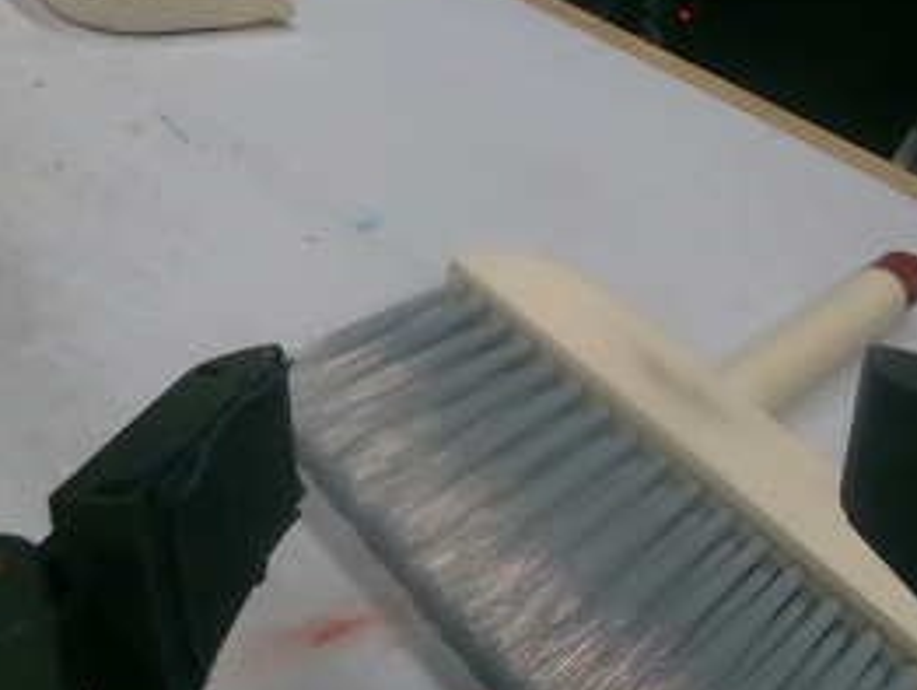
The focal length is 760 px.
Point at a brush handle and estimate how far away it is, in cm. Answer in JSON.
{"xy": [841, 323], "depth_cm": 25.1}
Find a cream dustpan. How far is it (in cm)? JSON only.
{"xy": [148, 8], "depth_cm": 32.3}
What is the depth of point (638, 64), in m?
0.45
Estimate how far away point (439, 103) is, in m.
0.35
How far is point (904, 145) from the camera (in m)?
1.51
